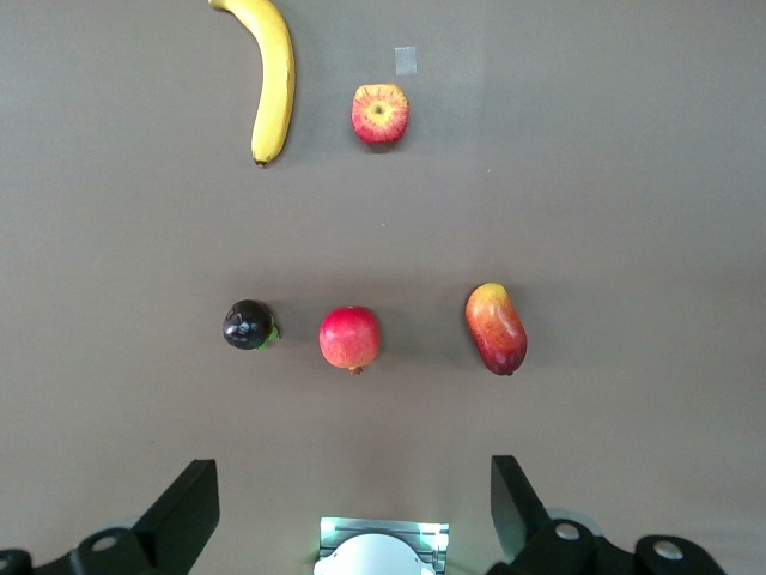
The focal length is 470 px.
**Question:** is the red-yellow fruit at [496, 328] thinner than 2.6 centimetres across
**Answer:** No

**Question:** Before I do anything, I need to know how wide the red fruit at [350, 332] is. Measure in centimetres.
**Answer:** Around 7.3 centimetres, I'd say.

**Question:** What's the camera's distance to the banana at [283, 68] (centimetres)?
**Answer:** Approximately 51.2 centimetres.

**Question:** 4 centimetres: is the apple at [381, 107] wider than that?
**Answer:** Yes

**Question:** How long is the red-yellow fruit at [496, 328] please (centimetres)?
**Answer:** Estimated 11.3 centimetres.

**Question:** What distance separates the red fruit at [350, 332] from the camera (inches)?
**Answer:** Estimated at 21.9 inches.

